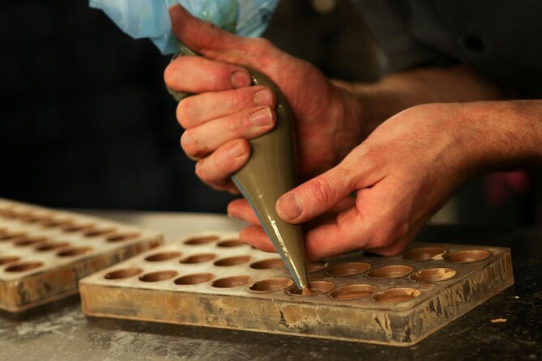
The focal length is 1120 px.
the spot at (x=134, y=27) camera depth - 79.7cm.
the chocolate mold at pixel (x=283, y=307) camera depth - 70.0cm.
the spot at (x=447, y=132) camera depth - 77.9cm.
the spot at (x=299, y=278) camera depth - 72.9cm.
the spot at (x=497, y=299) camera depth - 72.1cm.
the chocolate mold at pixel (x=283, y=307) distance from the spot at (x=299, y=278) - 3.5cm.
